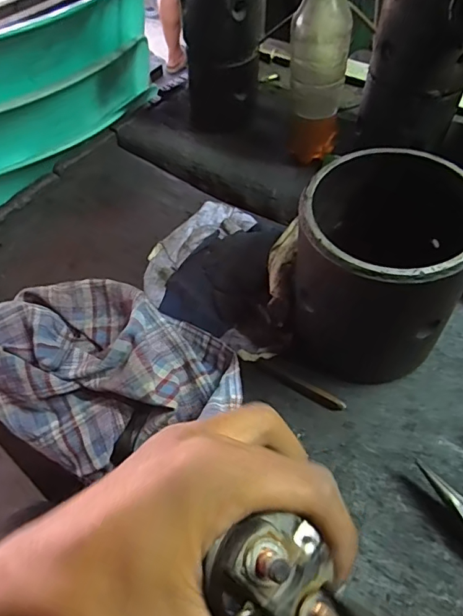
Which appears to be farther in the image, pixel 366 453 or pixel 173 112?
pixel 173 112

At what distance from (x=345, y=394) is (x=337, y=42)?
1.018 ft

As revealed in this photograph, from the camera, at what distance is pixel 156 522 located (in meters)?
0.17

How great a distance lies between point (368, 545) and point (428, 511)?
4.7cm

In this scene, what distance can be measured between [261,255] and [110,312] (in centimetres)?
13.5

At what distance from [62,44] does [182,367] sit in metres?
0.38

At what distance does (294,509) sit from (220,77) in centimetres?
46.0

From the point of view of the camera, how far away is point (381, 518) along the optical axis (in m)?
0.30

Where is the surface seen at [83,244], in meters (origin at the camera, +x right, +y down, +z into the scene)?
(-0.144, -0.062, 0.458)

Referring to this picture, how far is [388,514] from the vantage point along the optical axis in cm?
30.2

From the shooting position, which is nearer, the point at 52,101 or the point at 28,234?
the point at 28,234

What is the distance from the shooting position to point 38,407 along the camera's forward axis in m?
0.35

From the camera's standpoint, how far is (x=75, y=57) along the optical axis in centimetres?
54.0

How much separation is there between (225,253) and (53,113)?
28.9cm

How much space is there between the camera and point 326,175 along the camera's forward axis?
0.30m

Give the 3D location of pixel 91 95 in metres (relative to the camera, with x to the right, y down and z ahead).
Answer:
(-0.168, -0.254, 0.563)

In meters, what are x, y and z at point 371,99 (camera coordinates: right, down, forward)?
(0.134, -0.200, 0.453)

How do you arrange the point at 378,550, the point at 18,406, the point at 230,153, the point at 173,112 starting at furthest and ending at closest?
the point at 173,112
the point at 230,153
the point at 18,406
the point at 378,550

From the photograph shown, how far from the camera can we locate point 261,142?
52.8 centimetres

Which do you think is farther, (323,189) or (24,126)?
(24,126)

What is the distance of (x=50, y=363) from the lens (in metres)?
0.34

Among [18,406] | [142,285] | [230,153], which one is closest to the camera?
[18,406]

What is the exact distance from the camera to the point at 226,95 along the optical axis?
1.703 ft
